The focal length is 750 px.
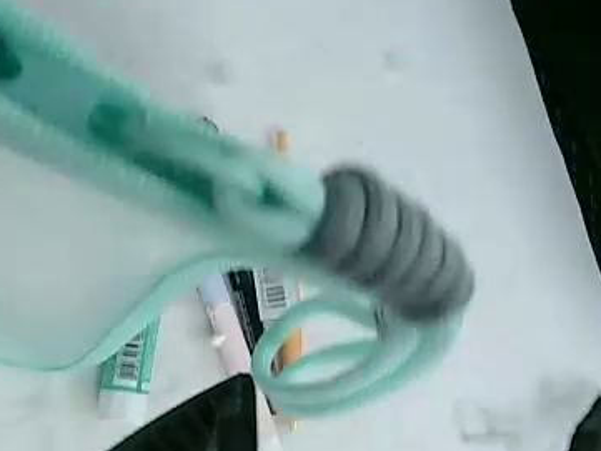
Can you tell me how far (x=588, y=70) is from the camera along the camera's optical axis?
2.031 ft

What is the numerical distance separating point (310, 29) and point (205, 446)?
321 mm

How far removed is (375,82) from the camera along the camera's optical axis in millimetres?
419

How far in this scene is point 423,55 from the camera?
17.41 inches

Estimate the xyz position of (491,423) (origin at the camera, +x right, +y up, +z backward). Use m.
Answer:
(0.110, -0.114, -0.426)

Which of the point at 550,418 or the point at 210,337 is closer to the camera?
the point at 210,337

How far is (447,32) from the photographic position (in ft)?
1.497

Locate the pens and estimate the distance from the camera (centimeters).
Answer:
(250, 310), 35.0 centimeters

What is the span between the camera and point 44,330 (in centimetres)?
29.3

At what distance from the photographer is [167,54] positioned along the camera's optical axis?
351 millimetres

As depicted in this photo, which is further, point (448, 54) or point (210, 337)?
point (448, 54)

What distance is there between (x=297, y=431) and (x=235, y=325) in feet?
0.200

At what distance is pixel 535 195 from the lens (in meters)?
0.478

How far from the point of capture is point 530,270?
46.4 centimetres

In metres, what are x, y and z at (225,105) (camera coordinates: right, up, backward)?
(-0.036, 0.057, -0.363)

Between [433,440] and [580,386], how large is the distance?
129 mm

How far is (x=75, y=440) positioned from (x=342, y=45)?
0.242 metres
